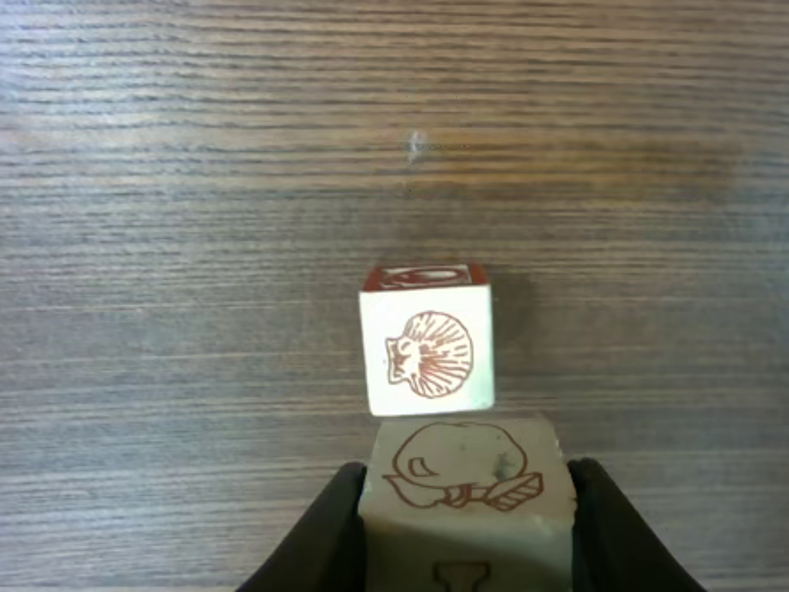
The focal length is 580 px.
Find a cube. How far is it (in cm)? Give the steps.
Location: (426, 302)
Edge pixels: (364, 343), (491, 336)
Size in the image = √((491 - 364)² + (343 - 336)²) = 127 px
Real size ≈ 2.9 cm
Depth = focal length × real size / size in the image = 580 × 2.9 / 127 = 13.2 cm
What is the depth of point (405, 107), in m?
0.149
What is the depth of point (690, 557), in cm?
18.5
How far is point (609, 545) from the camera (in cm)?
6.7
